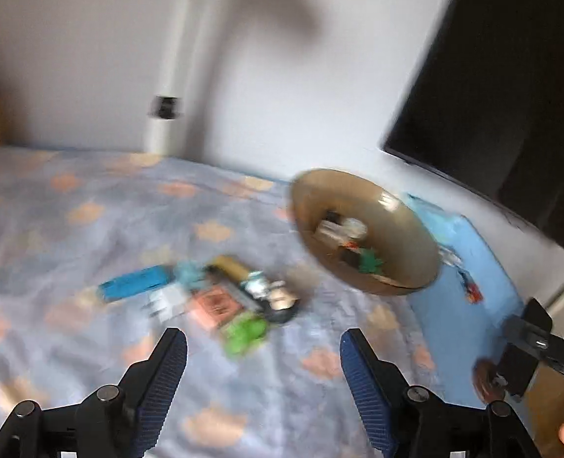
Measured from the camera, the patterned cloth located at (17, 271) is 25.0 cm away.
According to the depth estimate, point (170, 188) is 41.9 cm from the camera.
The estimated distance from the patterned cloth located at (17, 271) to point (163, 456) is 26.3 cm.
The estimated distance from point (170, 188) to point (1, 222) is 26.2 cm.
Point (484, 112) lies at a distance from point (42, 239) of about 69.2 cm.
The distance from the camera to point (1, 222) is 28.4 cm.
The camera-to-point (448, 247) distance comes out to 60.8 cm.
